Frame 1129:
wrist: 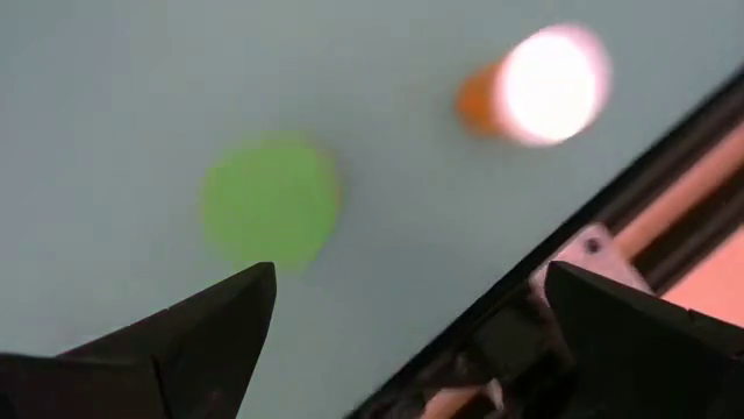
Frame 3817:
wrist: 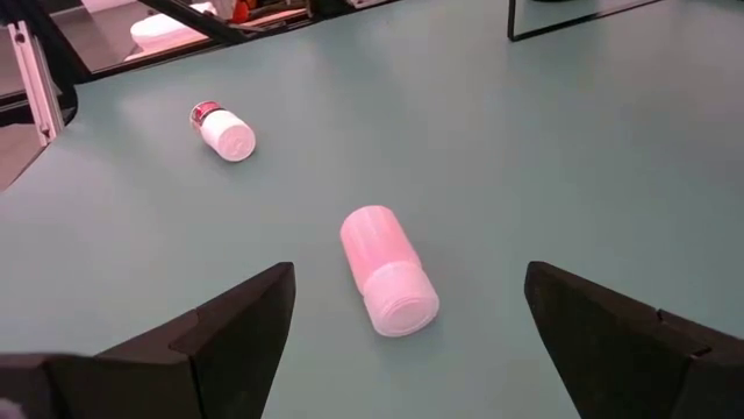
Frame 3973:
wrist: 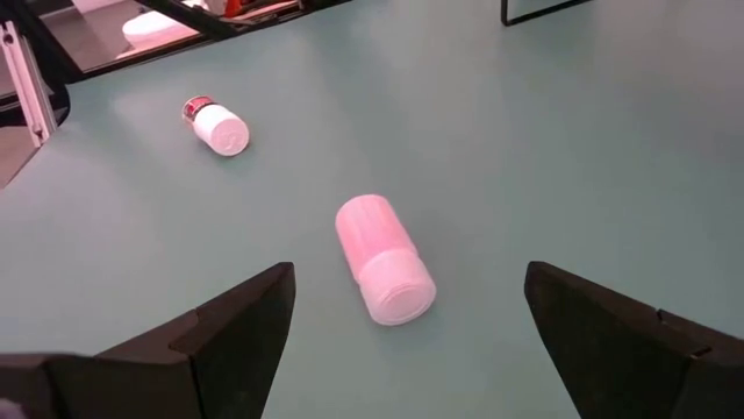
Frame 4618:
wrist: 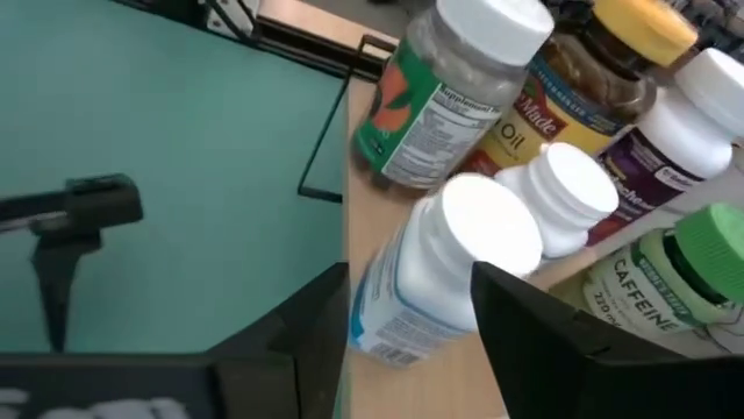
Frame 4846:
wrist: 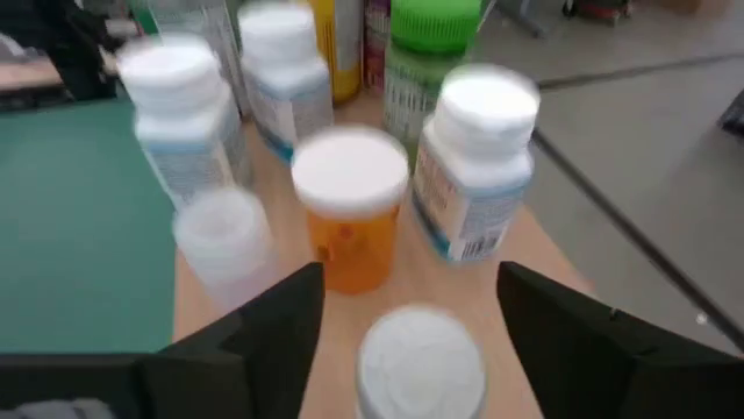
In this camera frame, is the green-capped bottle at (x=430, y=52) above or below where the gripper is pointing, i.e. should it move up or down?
Up in the wrist-cam view.
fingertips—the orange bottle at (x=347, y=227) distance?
Approximately 0.037 meters.
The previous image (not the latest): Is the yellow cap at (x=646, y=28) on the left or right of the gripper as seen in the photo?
The answer is right.
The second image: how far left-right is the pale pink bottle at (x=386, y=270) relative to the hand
It comes to 0.005 meters to the left.
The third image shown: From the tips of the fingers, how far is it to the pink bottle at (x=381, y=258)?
Around 0.062 meters, I'd say.
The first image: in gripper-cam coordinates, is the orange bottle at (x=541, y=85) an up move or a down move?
Needs to go up.
